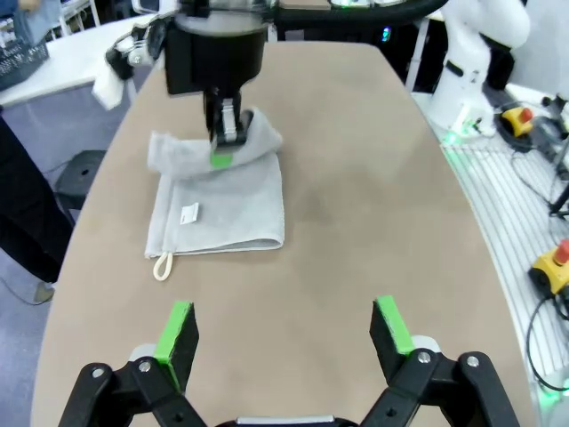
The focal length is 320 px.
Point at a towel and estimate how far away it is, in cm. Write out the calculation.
Location: (210, 209)
Opposite edges: (154, 207), (280, 177)
Size in the image = sqrt((280 - 154)^2 + (207 - 177)^2) = 130 px
Physical size: about 18.8 cm
Distance from the camera = focal length * physical size / size in the image = 320 * 18.8 / 130 = 46.3 cm
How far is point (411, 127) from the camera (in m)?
0.55
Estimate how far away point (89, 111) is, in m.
2.20
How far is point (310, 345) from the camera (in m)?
0.32
